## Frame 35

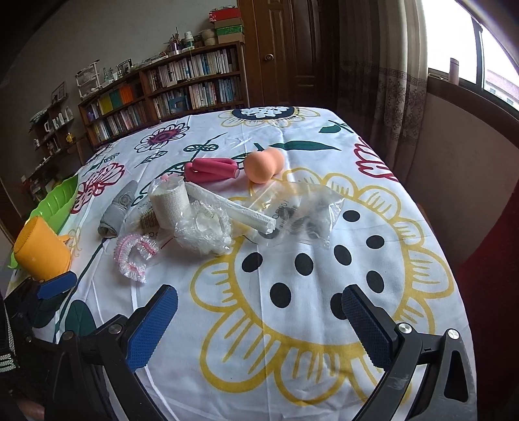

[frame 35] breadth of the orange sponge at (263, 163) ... 4 centimeters
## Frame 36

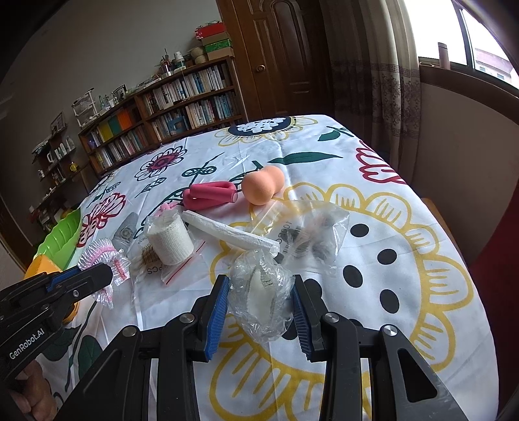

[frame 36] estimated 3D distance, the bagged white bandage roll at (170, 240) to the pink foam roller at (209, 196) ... 8 centimeters
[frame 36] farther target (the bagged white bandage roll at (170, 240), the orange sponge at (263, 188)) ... the orange sponge
